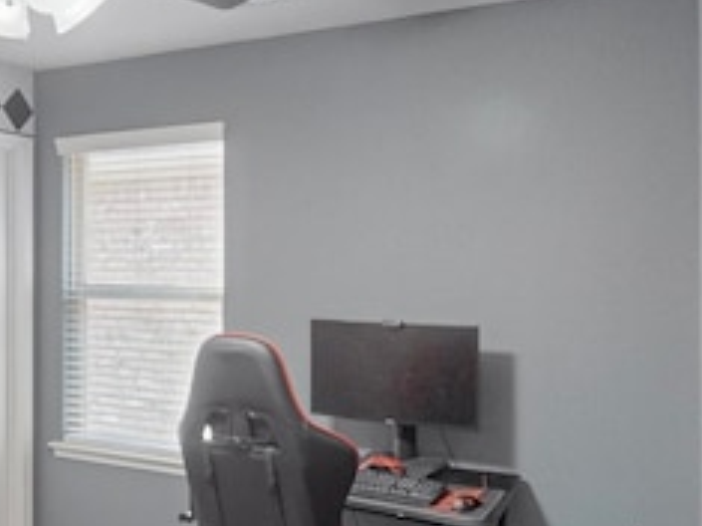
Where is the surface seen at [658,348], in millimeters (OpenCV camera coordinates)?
(953, 276, 3128)

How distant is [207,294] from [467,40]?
4.69ft

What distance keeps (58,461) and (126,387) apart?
0.51 meters

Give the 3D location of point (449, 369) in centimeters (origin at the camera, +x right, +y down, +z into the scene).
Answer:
(31, 37, 319)

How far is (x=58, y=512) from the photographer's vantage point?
3928mm

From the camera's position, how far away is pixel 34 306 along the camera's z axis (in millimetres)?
3940

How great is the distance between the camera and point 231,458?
7.35 feet

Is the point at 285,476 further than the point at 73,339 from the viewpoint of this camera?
No

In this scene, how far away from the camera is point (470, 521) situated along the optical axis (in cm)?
275

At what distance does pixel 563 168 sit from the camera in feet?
10.6

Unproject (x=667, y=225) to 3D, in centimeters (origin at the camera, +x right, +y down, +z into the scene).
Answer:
(98, -12, 312)

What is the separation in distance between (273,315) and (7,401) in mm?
1352

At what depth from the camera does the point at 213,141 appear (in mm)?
3718

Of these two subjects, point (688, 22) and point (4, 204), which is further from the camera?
point (4, 204)

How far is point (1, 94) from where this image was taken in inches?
148

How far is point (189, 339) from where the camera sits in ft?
12.4

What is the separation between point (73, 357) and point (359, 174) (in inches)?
62.3

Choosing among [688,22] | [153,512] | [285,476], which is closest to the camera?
[285,476]

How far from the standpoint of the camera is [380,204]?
3455mm

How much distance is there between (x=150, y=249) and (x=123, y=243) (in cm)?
14

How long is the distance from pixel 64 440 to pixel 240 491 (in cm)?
197

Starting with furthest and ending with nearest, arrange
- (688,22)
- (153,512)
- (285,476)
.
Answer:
(153,512) > (688,22) > (285,476)

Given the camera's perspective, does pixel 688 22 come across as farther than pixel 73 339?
No
